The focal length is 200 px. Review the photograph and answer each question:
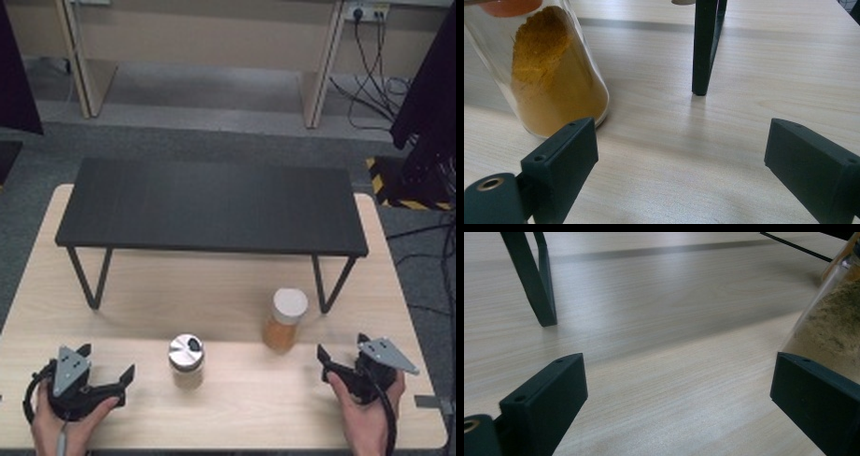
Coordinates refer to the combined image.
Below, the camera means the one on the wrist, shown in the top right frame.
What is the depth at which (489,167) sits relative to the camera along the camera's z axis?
6.83 inches

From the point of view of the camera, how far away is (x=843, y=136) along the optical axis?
0.173 metres

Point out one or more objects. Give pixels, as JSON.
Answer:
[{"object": "shelf leg", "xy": [706, 46]}]

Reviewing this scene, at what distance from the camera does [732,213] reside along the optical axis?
0.447ft
